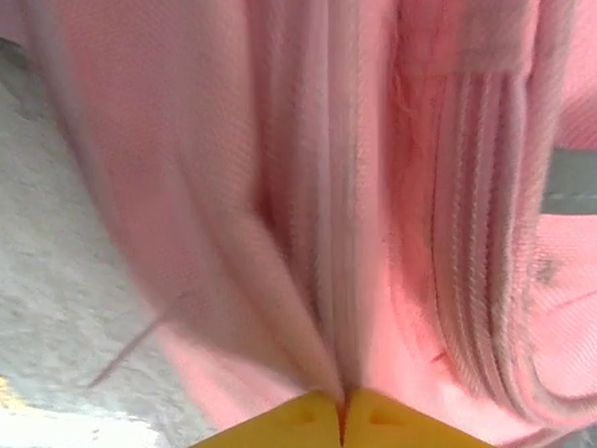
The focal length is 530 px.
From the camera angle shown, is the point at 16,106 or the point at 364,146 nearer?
the point at 364,146

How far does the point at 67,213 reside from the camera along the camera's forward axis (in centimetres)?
17.1

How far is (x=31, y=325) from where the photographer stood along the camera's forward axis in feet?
0.563

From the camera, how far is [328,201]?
3.14 inches

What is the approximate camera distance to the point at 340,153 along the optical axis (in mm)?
77

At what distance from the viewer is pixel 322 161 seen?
0.078 m

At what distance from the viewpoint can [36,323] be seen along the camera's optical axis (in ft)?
0.565

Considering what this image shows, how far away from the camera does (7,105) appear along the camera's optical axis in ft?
0.507

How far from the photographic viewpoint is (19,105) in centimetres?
15.6

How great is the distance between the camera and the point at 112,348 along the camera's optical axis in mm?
189

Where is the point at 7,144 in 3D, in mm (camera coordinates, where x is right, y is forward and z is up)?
(-84, 157, 23)

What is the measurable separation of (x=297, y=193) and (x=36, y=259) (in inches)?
4.71

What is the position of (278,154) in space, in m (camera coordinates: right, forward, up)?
(-0.003, 0.082, 0.011)

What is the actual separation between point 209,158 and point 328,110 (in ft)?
0.072

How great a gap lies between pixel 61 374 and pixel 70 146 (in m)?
0.076

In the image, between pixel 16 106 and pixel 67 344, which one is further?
pixel 67 344

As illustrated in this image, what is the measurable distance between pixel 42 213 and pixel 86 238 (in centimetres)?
1.6

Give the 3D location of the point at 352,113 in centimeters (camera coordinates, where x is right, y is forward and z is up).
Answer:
(0.8, 7.5, 1.6)

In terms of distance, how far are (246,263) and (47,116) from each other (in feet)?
0.348

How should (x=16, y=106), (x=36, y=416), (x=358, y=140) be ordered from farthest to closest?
(x=36, y=416), (x=16, y=106), (x=358, y=140)

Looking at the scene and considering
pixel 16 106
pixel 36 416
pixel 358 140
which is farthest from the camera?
pixel 36 416

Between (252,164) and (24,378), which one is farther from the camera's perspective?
(24,378)

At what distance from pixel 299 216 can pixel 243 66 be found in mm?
24
